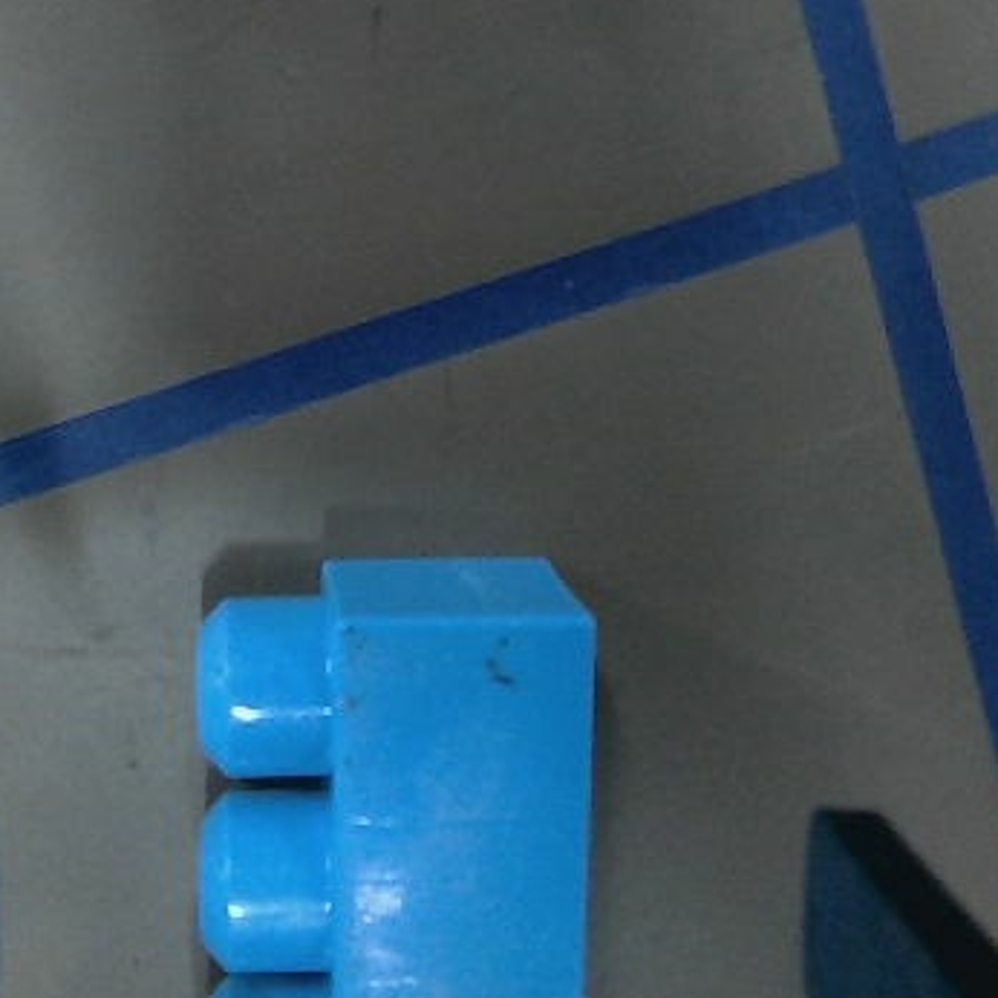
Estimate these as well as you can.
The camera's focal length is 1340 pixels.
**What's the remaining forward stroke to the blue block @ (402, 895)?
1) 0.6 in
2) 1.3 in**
2

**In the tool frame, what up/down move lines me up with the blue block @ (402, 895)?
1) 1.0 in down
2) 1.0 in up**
1

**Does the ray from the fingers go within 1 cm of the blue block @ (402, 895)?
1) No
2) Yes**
1

